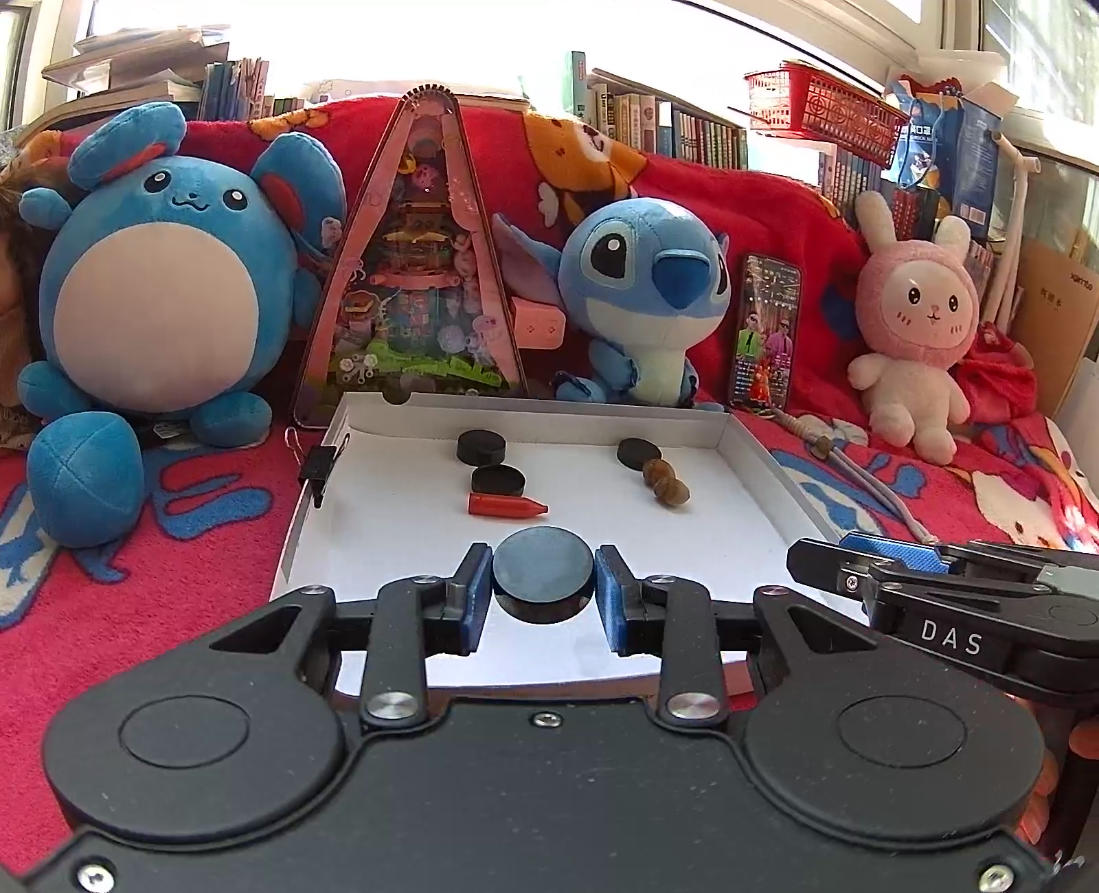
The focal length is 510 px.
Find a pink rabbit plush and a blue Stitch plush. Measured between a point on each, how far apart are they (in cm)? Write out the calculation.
Pink rabbit plush: pixel (918, 311), depth ~ 44.4 cm
Blue Stitch plush: pixel (639, 277), depth ~ 34.8 cm
Difference across the image ~ 34.4 cm
Depth difference = 44.4 - 34.8 = 9.6 cm
Straight-line distance = sqrt(difference across the image**2 + depth difference**2) = sqrt(34.4**2 + 9.6**2) = 35.7 cm
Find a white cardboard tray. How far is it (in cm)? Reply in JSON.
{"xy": [391, 519], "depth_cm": 27.5}
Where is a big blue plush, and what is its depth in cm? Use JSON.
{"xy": [177, 280], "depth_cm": 23.6}
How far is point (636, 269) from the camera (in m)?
0.347
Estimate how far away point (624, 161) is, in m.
0.429
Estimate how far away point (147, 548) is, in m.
0.211
